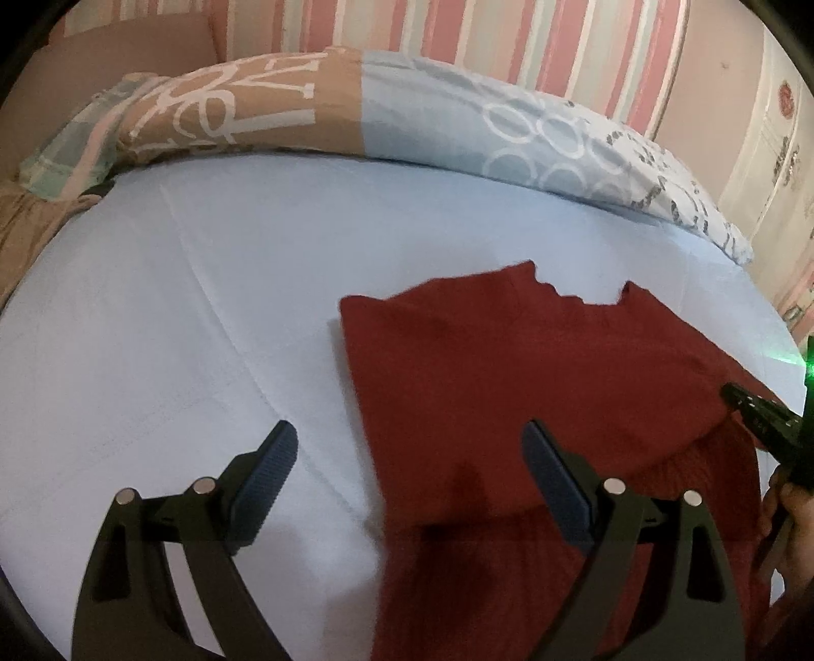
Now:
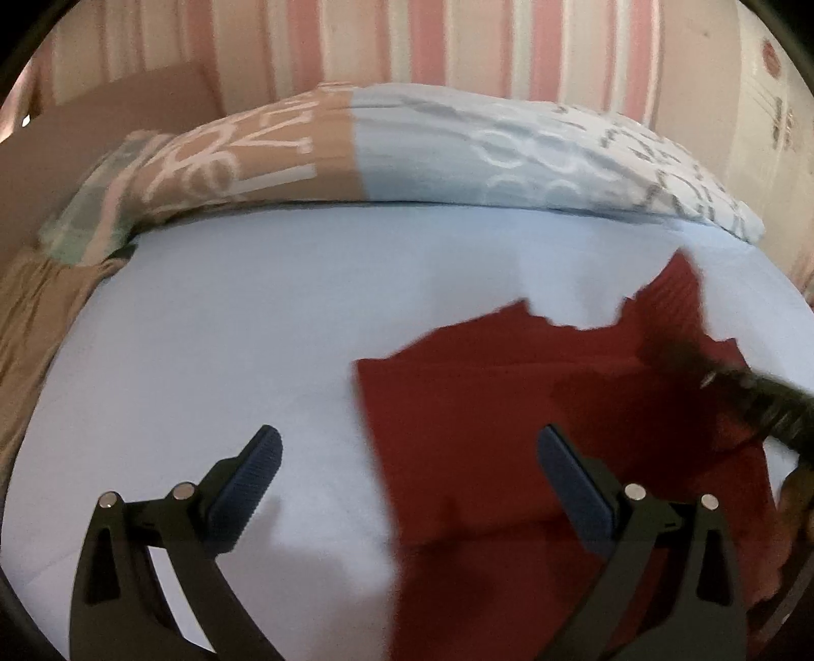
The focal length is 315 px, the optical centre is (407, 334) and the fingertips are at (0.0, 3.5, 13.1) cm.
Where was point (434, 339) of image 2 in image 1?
[434, 289]
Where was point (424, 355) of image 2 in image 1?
[422, 304]
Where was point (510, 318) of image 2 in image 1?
[514, 279]
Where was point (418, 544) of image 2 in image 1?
[402, 527]
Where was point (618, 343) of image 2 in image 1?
[620, 322]
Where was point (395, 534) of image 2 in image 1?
[378, 513]
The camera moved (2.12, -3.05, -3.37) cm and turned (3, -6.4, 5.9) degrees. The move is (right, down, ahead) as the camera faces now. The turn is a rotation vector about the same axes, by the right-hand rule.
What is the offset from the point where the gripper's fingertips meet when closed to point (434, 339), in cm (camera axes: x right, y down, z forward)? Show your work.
Same point in image 1: (434, 289)
Lens distortion: small
With the camera's turn undone = (434, 289) rotated by (-3, 6.4, -5.9) degrees = (466, 301)
Parallax in y = 301 - 339 = -38 px
Pixels from centre = 301 - 334 = -33 px
Depth = (focal length · move down - pixels from centre · move ahead) / parallax = (315 · (-3.05) - (-33) · (-3.37)) / (-38) = (-960.75 - 111.21) / (-38) = -1071.96 / (-38) = 28.2 cm
Right of the camera = (x - centre x) · depth / focal length = (434 - 407) · 28.2 / 315 = 2.4 cm
Down from the camera = (y - centre y) · depth / focal length = (339 - 334) · 28.2 / 315 = 0.4 cm
Offset = (right, down, depth) - fingertips = (2.4, 0.4, 28.2) - (0.0, 3.5, 13.1) = (2.4, -3.1, 15.1) cm
Is that point where the fingertips would close? no
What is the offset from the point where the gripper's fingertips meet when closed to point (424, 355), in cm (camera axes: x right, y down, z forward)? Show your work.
Same point in image 1: (422, 304)
Lens distortion: small
With the camera's turn undone = (422, 304) rotated by (-3, 6.4, -5.9) degrees = (455, 317)
Parallax in y = 317 - 355 = -38 px
Pixels from centre = 317 - 334 = -17 px
Depth = (focal length · move down - pixels from centre · move ahead) / parallax = (315 · (-3.05) - (-17) · (-3.37)) / (-38) = (-960.75 - 57.29) / (-38) = -1018.04 / (-38) = 26.8 cm
Right of the camera = (x - centre x) · depth / focal length = (424 - 407) · 26.8 / 315 = 1.4 cm
Down from the camera = (y - centre y) · depth / focal length = (355 - 334) · 26.8 / 315 = 1.8 cm
Offset = (right, down, depth) - fingertips = (1.4, 1.8, 26.8) - (0.0, 3.5, 13.1) = (1.4, -1.7, 13.7) cm
Is that point where the fingertips would close? no
